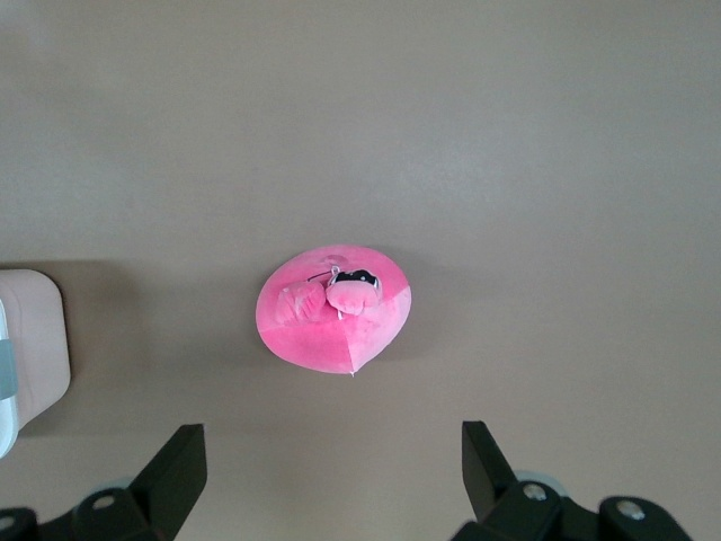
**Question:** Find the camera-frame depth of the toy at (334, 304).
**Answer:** 0.438 m

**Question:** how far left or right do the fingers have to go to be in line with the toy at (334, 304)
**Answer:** left: 0.016 m

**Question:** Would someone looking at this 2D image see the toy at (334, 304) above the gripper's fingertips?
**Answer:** yes

